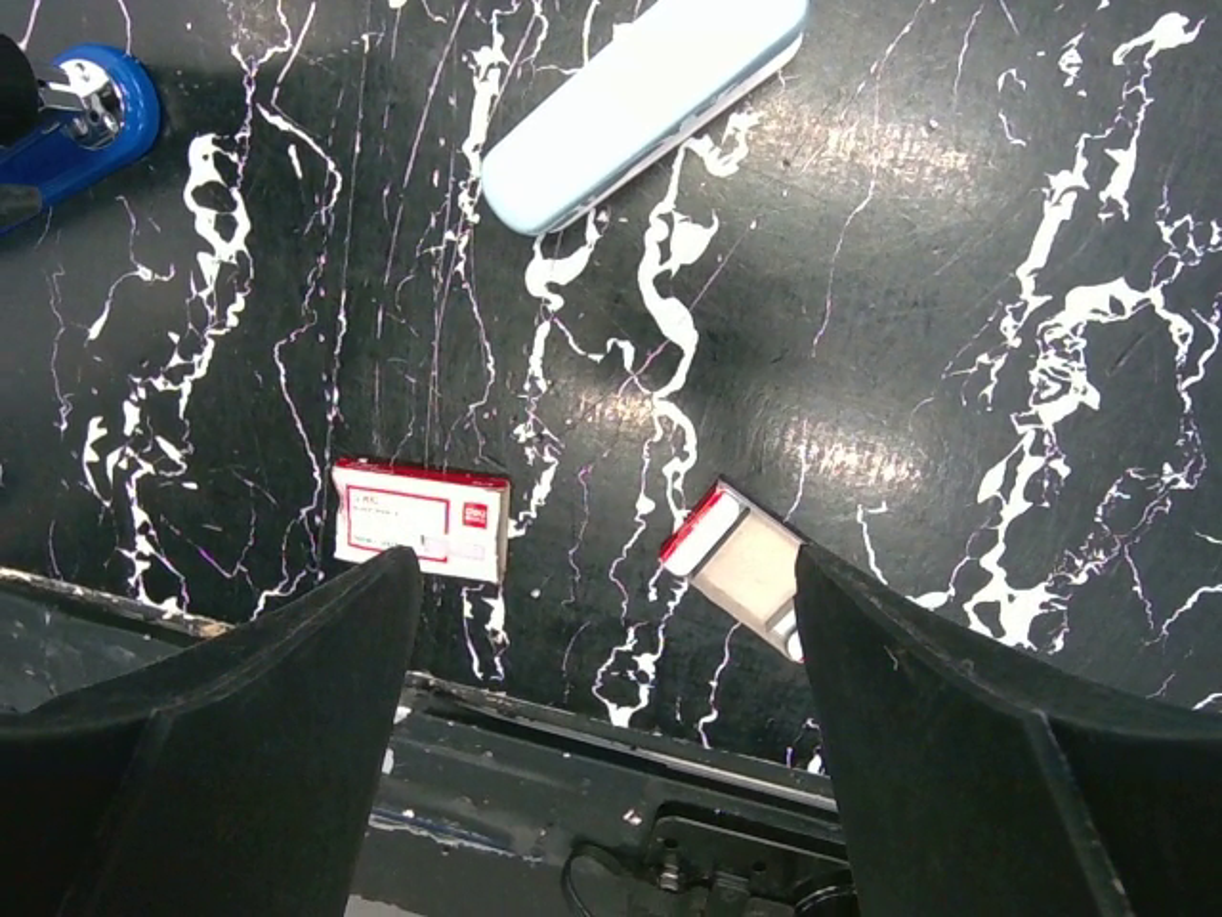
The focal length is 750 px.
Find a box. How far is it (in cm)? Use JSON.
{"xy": [447, 514], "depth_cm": 28.7}
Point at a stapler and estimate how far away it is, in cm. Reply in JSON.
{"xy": [79, 113], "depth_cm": 25.0}
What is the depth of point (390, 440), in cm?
29.3
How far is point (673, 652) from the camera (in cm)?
30.7
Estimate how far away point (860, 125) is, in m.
0.238
